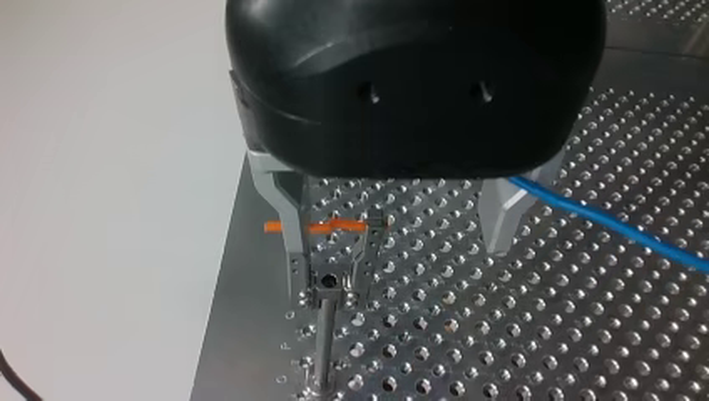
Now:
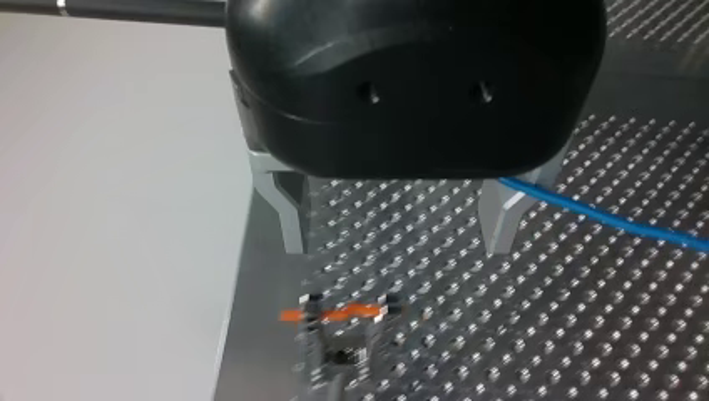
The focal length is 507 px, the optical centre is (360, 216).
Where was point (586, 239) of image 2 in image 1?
[587, 225]
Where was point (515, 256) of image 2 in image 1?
[515, 240]
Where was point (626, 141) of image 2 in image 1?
[630, 124]
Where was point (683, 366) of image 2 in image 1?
[686, 355]
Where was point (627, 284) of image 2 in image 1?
[630, 272]
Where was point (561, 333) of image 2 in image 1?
[559, 317]
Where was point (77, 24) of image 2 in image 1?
out of view
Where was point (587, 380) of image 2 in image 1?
[586, 368]
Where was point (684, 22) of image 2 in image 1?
[687, 2]
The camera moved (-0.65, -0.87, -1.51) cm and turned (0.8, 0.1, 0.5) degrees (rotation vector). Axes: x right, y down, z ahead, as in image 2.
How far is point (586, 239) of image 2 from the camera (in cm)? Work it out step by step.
Match in image 1: (587, 225)
Lens distortion: small
Without the rotation = (587, 225) rotated by (-0.8, -0.1, -0.5) degrees = (586, 230)
Disparity in y = 230 - 239 = -9 px, too small to triangulate
Depth ≈ 40.1 cm
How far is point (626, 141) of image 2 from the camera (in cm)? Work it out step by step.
Match in image 1: (630, 124)
Lens distortion: small
Without the rotation = (630, 124) rotated by (-0.8, -0.1, -0.5) degrees = (627, 129)
Disparity in y = 129 - 141 = -12 px
Pixels from centre = 129 - 216 = -87 px
Depth = (focal length × move down - pixels from centre × move ahead) / disparity = (507 × (-0.87) - (-87) × (-1.51)) / (-12) = (-441.09 - 131.37) / (-12) = -572.46 / (-12) = 47.7 cm
